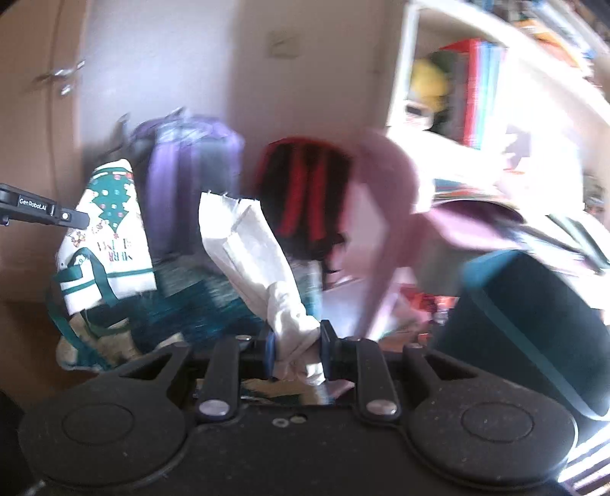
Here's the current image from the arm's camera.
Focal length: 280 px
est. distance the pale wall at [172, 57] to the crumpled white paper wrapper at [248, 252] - 88 cm
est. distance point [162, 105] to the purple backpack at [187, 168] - 34 cm
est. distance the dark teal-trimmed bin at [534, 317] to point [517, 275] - 7 cm
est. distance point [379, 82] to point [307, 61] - 22 cm
